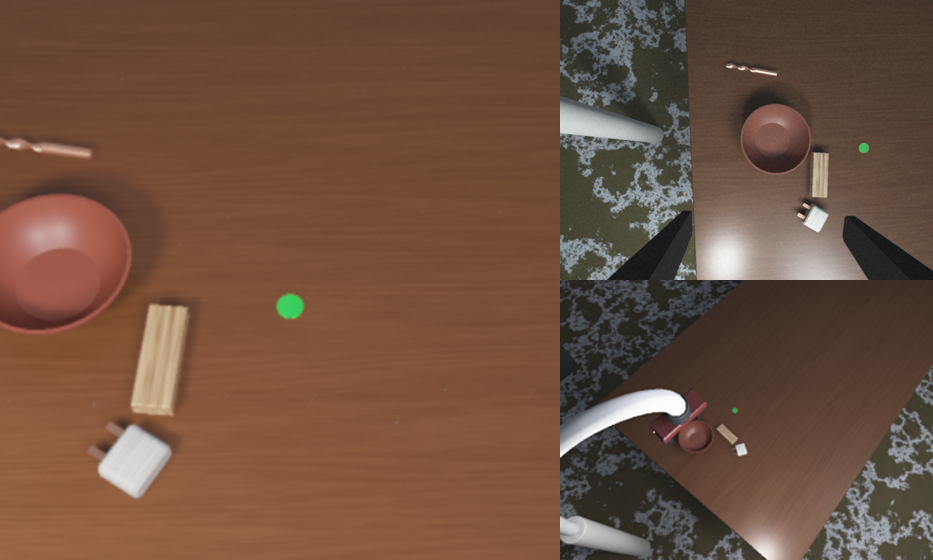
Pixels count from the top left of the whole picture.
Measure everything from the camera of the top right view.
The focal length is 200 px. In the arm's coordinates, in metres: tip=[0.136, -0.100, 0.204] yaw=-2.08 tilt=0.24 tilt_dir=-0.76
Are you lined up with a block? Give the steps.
Block: pixel (819, 174)
Going straight down, the gripper lands at: (745, 173)
Error right in the image ~ 0.144 m
Error up in the image ~ 0.004 m
Image right, in the arm's axes = (cos(yaw), sin(yaw)) = (cos(-2.08), sin(-2.08)) = (-0.487, -0.873)
Image up, in the arm's axes = (-sin(yaw), cos(yaw)) = (0.873, -0.487)
Move = error right * image right + error up * image up = 0.144 * (-0.487, -0.873) + 0.004 * (0.873, -0.487) = (-0.067, -0.128) m
New position = tip + move = (0.136, -0.100) + (-0.067, -0.128) = (0.069, -0.228) m
Length of the move = sqrt((-0.067)**2 + (-0.128)**2) = 0.144 m
Lined up (within 0.02 m)? 0.144 >= 0.02, so no
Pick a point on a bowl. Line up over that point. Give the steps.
Bowl: pixel (775, 139)
Going straight down, the gripper lands at: (745, 173)
Error right in the image ~ 0.060 m
Error up in the image ~ 0.071 m
Image right, in the arm's axes = (cos(yaw), sin(yaw)) = (cos(-2.08), sin(-2.08)) = (-0.487, -0.873)
Image up, in the arm's axes = (-sin(yaw), cos(yaw)) = (0.873, -0.487)
Move = error right * image right + error up * image up = 0.060 * (-0.487, -0.873) + 0.071 * (0.873, -0.487) = (0.033, -0.087) m
New position = tip + move = (0.136, -0.100) + (0.033, -0.087) = (0.169, -0.187) m
Length of the move = sqrt(0.033**2 + (-0.087)**2) = 0.093 m
Lined up before the move (within 0.02 m)? 0.093 >= 0.02, so no
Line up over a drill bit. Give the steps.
Drill bit: pixel (753, 69)
Going straight down, the gripper lands at: (745, 173)
Error right in the image ~ 0.009 m
Error up in the image ~ 0.212 m
Image right, in the arm's axes = (cos(yaw), sin(yaw)) = (cos(-2.08), sin(-2.08)) = (-0.487, -0.873)
Image up, in the arm's axes = (-sin(yaw), cos(yaw)) = (0.873, -0.487)
Move = error right * image right + error up * image up = 0.009 * (-0.487, -0.873) + 0.212 * (0.873, -0.487) = (0.181, -0.111) m
New position = tip + move = (0.136, -0.100) + (0.181, -0.111) = (0.317, -0.211) m
Length of the move = sqrt(0.181**2 + (-0.111)**2) = 0.212 m
Lined up before the move (within 0.02 m)? 0.212 >= 0.02, so no
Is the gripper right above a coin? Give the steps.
Coin: pixel (863, 147)
Going straight down, the gripper lands at: (745, 173)
Error right in the image ~ 0.246 m
Error up in the image ~ 0.060 m
Image right, in the arm's axes = (cos(yaw), sin(yaw)) = (cos(-2.08), sin(-2.08)) = (-0.487, -0.873)
Image up, in the arm's axes = (-sin(yaw), cos(yaw)) = (0.873, -0.487)
Move = error right * image right + error up * image up = 0.246 * (-0.487, -0.873) + 0.060 * (0.873, -0.487) = (-0.067, -0.244) m
New position = tip + move = (0.136, -0.100) + (-0.067, -0.244) = (0.069, -0.344) m
Length of the move = sqrt((-0.067)**2 + (-0.244)**2) = 0.253 m
Lined up (within 0.02 m)? 0.253 >= 0.02, so no
